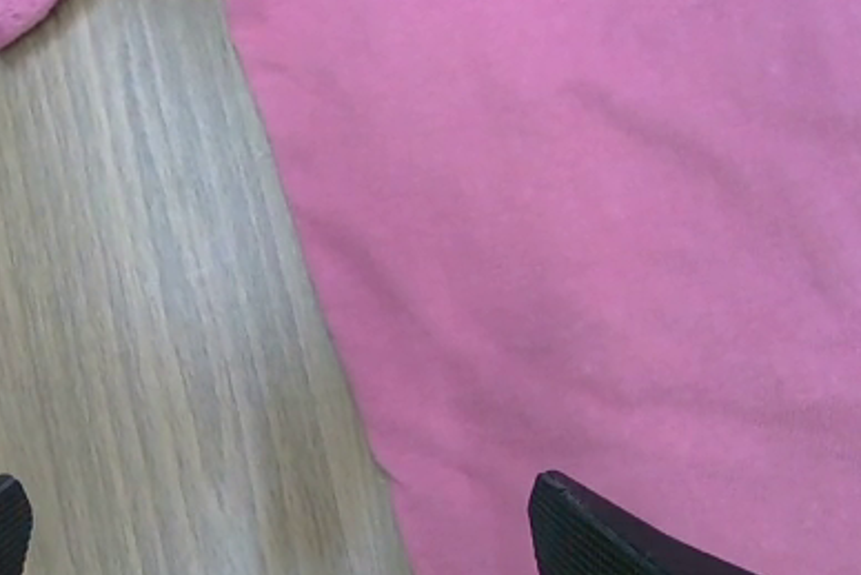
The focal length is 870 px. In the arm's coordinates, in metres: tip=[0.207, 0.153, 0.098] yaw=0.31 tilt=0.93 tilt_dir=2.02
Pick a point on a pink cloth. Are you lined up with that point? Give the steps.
Pink cloth: pixel (640, 120)
Going straight down, the gripper lands at: (342, 469)
Error right in the picture ≈ 0.079 m
Error up in the picture ≈ 0.088 m
Picture right, in the arm's axes = (cos(yaw), sin(yaw)) = (cos(0.31), sin(0.31)) = (0.952, 0.305)
Picture up, in the arm's axes = (-sin(yaw), cos(yaw)) = (-0.305, 0.952)
Move = error right · picture right + error up · picture up = 0.079 · (0.952, 0.305) + 0.088 · (-0.305, 0.952) = (0.048, 0.108) m
Target = tip + move = (0.207, 0.153) + (0.048, 0.108) = (0.255, 0.261) m
Length of the move = √(0.048² + 0.108²) = 0.118 m
Lined up (within 0.02 m)? 0.118 ≥ 0.02, so no
